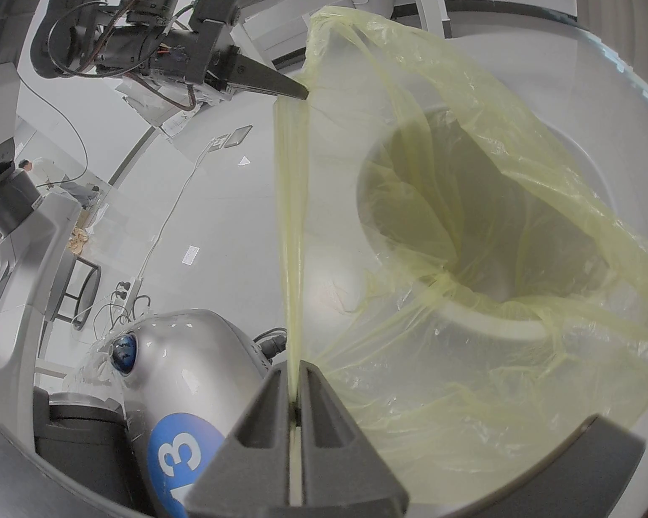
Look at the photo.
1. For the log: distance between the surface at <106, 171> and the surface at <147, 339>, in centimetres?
396.9 centimetres
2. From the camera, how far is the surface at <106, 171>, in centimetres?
218.8 centimetres
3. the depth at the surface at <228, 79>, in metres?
0.138 metres
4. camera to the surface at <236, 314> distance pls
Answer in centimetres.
47.2 centimetres
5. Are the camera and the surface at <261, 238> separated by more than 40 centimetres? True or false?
true
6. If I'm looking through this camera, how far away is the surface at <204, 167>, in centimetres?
90.1 centimetres
